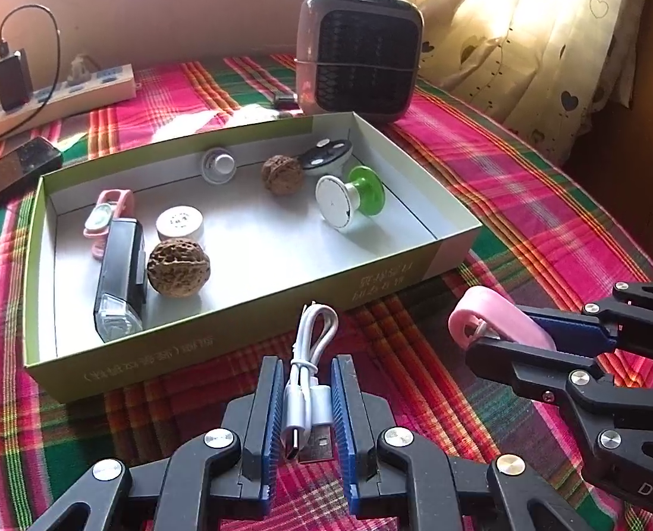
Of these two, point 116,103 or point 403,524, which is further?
point 116,103

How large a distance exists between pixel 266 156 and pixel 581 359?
0.791 ft

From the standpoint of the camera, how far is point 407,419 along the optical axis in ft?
0.507

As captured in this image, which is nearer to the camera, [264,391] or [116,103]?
[264,391]

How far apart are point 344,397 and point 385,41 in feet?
1.007

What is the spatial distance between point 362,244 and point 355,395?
0.457ft

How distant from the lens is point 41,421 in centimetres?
12.0

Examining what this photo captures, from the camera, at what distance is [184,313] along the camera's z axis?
0.172 m

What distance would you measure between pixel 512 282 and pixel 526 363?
12.3 cm

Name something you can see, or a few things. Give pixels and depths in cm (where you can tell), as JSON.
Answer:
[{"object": "green-and-white spool", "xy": [350, 196], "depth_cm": 21.0}, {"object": "coiled white USB cable", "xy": [308, 369]}, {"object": "green box", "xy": [246, 321], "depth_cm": 14.9}, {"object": "small heater", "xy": [359, 53], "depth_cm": 28.8}, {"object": "black bike light", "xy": [121, 280], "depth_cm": 14.8}, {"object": "power strip", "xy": [44, 107], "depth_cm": 29.1}]

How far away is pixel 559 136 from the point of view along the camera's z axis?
2.460ft

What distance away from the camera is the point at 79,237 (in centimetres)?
19.4

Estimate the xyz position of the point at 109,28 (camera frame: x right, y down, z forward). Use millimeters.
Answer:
(-308, -348, 380)

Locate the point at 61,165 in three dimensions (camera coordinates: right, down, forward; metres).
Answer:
(-0.226, -0.088, 0.247)

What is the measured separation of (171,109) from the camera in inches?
12.94

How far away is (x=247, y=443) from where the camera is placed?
3.00 inches

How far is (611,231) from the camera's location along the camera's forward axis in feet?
1.014

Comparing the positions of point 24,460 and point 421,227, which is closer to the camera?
point 24,460
